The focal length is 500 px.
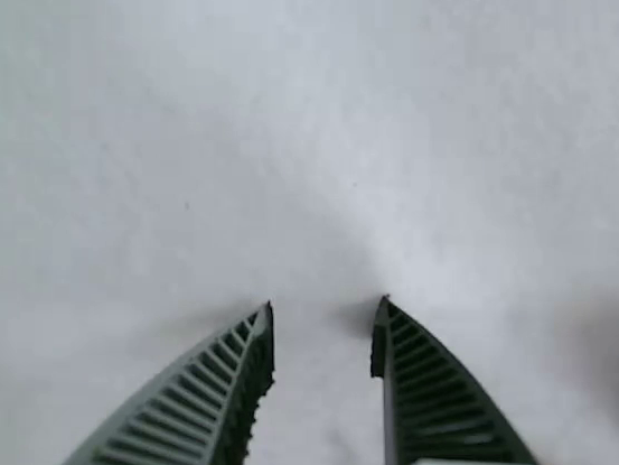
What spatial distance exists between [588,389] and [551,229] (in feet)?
0.14

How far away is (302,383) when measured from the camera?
0.424 feet

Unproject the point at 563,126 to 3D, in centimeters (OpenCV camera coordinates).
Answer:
(5.8, -2.4, 11.7)

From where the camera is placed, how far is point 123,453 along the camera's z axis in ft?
0.26

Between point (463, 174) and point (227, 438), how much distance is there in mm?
78

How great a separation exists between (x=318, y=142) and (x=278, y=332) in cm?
4.8

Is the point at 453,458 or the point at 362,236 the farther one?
the point at 362,236

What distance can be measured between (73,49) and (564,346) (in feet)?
0.45

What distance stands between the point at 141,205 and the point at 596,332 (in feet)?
0.38

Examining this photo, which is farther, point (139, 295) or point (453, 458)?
point (139, 295)

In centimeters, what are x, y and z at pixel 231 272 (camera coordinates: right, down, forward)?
(-1.9, 1.0, 12.5)

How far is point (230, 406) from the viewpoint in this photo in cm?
8.9

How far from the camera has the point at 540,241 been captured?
0.400 ft

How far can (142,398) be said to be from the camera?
8.9 centimetres

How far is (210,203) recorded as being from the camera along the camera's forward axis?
12.2 centimetres

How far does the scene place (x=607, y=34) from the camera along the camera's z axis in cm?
11.4

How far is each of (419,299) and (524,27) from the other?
0.219 ft

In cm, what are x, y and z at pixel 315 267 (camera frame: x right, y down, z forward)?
(0.1, 0.9, 12.4)

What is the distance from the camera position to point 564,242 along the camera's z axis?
122 mm

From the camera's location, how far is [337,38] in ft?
0.38
